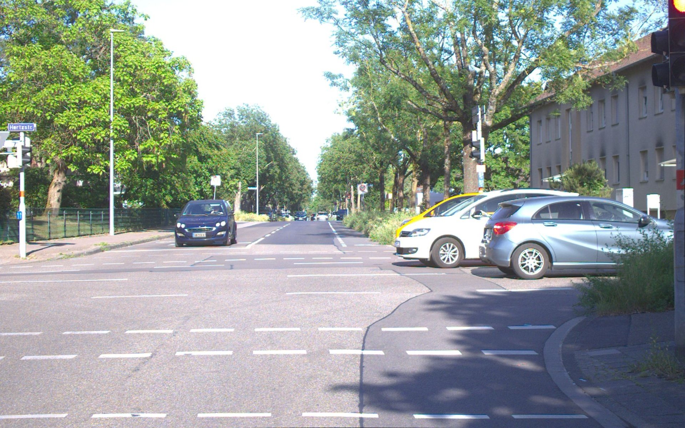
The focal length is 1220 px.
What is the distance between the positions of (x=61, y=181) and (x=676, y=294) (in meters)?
56.9

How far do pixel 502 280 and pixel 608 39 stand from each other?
18.7 m

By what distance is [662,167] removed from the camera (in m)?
52.0

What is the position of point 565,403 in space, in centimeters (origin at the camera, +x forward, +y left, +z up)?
(905, -167, -142)

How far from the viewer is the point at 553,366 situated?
10831mm

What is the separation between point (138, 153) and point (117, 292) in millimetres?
33996

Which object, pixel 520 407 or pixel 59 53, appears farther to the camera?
pixel 59 53

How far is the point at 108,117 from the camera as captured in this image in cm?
5119

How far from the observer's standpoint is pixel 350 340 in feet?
40.7

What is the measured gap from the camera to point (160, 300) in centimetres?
1760

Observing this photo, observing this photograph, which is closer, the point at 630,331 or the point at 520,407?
the point at 520,407

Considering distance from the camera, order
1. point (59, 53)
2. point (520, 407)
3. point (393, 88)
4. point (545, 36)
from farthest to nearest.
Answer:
1. point (393, 88)
2. point (59, 53)
3. point (545, 36)
4. point (520, 407)

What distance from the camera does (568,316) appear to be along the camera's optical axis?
14720 millimetres

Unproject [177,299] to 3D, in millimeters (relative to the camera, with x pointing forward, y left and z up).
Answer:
(17725, 2363, -1300)

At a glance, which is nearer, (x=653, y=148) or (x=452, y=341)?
(x=452, y=341)

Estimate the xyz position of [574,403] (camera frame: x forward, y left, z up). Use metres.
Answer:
(9.05, -1.73, -1.43)

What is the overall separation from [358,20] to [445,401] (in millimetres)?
31230

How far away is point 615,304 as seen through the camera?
14140mm

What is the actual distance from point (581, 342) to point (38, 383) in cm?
541

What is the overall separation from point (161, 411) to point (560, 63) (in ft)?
90.7

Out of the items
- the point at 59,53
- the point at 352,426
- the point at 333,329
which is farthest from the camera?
the point at 59,53

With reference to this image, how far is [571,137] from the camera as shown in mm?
66302

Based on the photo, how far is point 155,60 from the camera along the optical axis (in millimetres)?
53010
